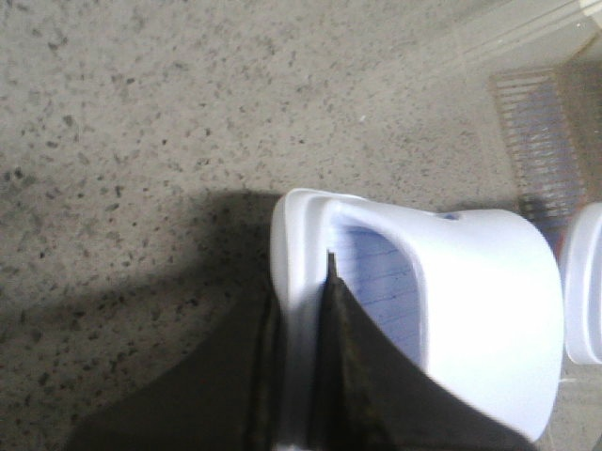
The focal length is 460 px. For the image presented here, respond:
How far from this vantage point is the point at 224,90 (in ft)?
0.580

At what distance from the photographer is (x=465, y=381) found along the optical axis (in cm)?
16.2

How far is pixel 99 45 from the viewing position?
5.66 inches

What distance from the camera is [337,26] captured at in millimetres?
246

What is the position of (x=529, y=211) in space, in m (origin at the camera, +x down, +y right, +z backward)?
(0.006, 0.194, -0.396)

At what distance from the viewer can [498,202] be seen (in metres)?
0.350

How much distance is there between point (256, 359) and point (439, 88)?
0.287 metres

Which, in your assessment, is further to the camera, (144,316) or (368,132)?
(368,132)

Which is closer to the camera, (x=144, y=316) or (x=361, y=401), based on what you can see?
(x=361, y=401)

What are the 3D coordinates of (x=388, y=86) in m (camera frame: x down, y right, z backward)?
(-0.069, 0.051, -0.272)

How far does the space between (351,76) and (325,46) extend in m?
0.021

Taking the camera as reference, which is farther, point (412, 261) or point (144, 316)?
point (412, 261)

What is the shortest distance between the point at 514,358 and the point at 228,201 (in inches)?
4.80

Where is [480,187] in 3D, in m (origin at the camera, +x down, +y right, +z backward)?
(-0.012, 0.128, -0.334)

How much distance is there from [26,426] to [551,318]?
184 mm

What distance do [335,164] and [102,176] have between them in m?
0.110

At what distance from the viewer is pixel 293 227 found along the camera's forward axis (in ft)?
0.426

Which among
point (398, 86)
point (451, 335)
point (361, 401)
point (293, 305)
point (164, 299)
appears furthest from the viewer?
point (398, 86)

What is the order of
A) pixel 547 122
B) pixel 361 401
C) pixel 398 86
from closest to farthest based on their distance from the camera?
1. pixel 361 401
2. pixel 398 86
3. pixel 547 122

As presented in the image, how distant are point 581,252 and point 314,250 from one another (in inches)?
7.21

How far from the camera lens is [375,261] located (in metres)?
0.170

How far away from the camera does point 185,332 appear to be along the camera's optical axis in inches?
5.56

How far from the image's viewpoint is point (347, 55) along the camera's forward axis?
24.7 cm
